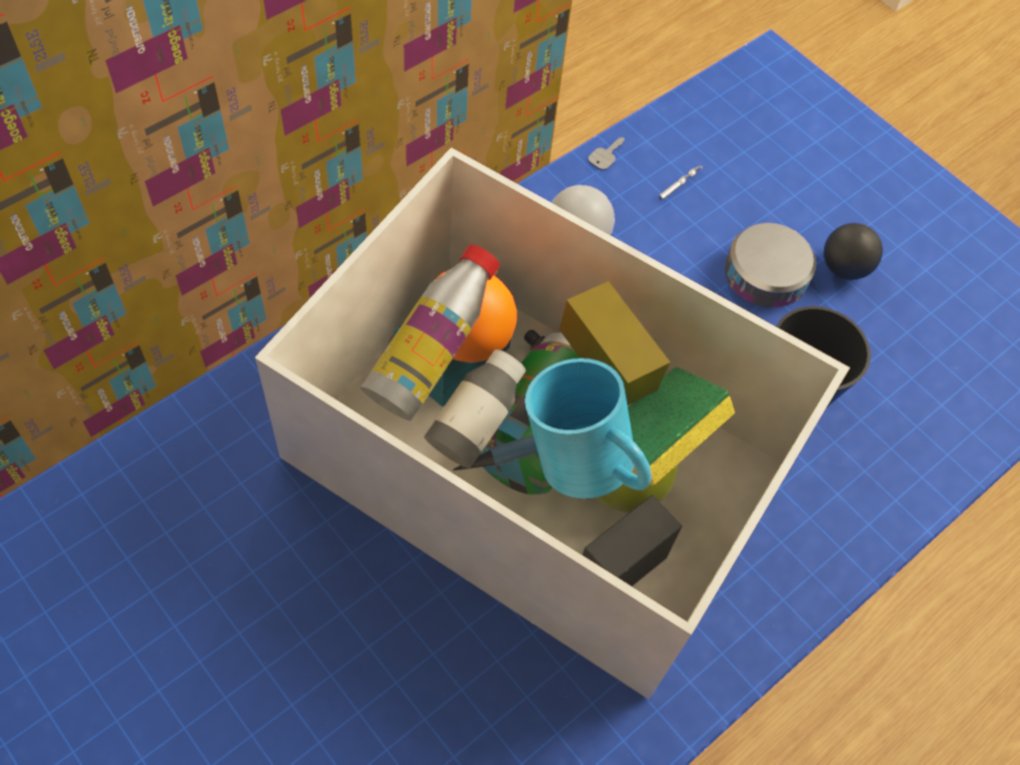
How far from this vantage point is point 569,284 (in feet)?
3.345

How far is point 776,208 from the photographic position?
119.0cm

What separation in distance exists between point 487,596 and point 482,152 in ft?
3.140

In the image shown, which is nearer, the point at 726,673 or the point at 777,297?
the point at 726,673

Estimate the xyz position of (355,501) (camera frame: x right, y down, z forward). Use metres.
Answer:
(-0.133, 0.103, 0.980)

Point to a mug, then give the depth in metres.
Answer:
[591,448], 0.825 metres

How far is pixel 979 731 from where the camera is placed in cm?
176.5

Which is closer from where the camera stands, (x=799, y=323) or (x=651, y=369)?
(x=651, y=369)

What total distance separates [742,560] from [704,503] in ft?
0.195

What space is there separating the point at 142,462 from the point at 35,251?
1.324ft

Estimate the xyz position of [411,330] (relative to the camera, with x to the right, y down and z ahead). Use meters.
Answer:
(-0.076, -0.040, 0.877)

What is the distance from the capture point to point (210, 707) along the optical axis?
89.7cm

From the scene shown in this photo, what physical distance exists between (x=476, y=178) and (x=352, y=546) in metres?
0.333

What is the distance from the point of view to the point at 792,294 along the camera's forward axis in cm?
110.5

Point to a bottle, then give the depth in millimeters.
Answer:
[431,335], 874 millimeters

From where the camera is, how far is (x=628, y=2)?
2.540 metres

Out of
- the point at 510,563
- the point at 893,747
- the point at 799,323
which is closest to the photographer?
the point at 510,563

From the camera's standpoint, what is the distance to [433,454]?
3.338 ft

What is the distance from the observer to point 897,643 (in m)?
1.828
